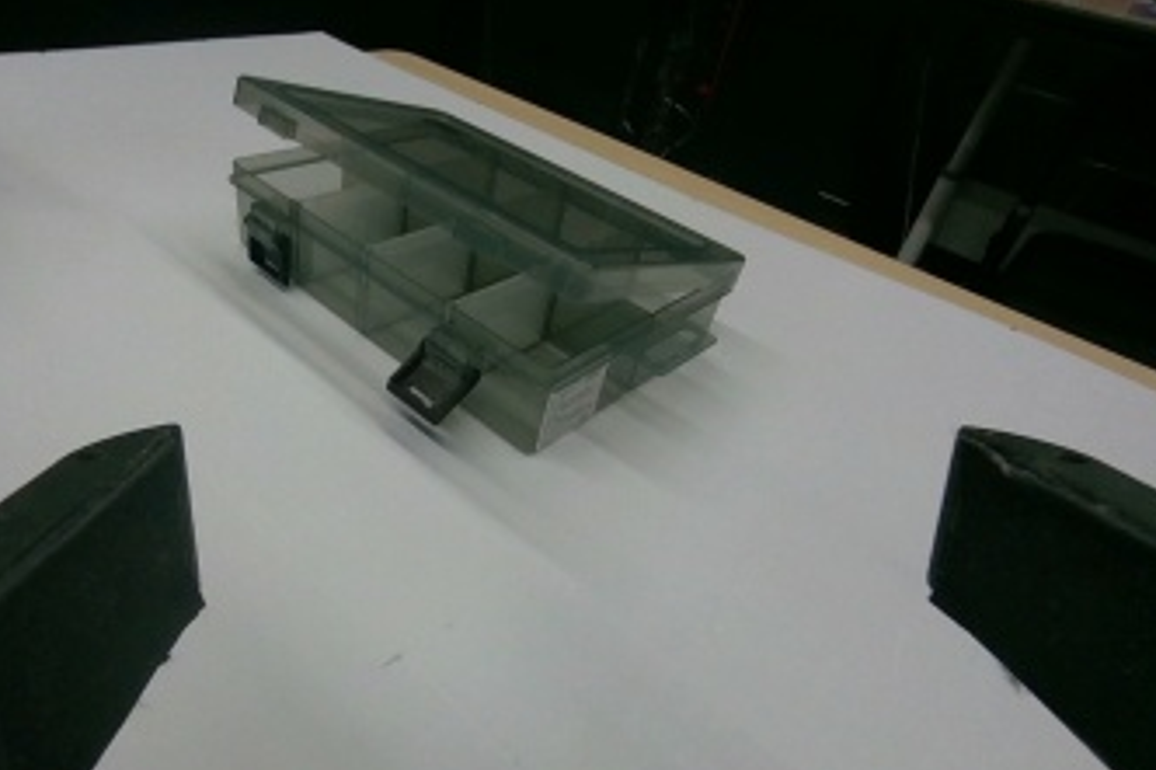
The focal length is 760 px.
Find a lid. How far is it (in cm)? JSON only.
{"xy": [454, 151], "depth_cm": 39.0}
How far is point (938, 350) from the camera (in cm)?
38.7
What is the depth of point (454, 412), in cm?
29.4
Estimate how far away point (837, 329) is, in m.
0.391
